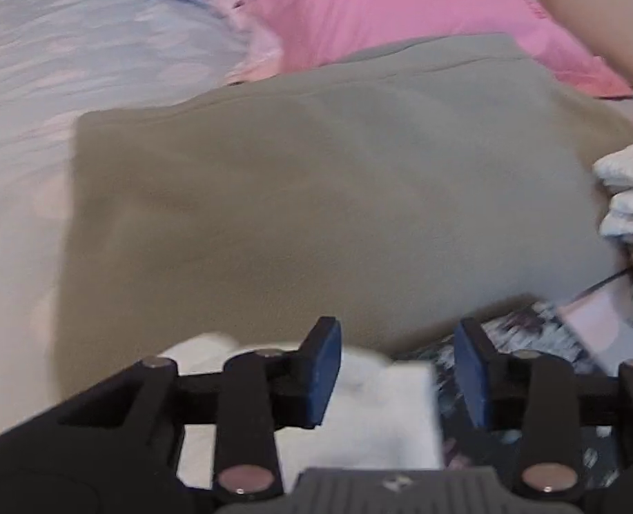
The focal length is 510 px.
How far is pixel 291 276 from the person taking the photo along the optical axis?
31.2cm

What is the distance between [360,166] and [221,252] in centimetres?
12.5

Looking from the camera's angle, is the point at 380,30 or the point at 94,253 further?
the point at 380,30

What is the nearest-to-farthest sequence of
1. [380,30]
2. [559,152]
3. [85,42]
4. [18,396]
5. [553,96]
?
[18,396]
[559,152]
[553,96]
[380,30]
[85,42]

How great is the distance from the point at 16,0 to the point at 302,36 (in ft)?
3.090

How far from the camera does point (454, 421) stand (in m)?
0.258

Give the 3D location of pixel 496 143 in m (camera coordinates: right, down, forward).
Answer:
(0.145, -0.092, 0.393)

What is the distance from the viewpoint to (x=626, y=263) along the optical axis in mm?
362

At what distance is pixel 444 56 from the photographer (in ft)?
1.574

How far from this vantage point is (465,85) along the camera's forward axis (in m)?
0.439

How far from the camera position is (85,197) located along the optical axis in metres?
0.355

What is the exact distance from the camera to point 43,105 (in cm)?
59.4

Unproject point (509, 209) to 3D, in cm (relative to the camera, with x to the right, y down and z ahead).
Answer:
(14.0, -3.4, 35.5)

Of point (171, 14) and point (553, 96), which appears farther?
point (171, 14)

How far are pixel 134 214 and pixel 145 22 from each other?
0.624m

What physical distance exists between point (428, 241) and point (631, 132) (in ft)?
0.880

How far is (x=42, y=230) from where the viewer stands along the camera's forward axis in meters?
0.420

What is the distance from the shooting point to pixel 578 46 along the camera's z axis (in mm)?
581

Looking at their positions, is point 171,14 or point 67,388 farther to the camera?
point 171,14

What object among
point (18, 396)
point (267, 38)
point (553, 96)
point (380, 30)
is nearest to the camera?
point (18, 396)

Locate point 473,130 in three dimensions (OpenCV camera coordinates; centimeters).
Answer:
(12.9, -10.4, 40.2)

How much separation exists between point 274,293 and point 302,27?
38.2 centimetres

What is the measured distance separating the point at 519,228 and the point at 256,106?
9.31 inches
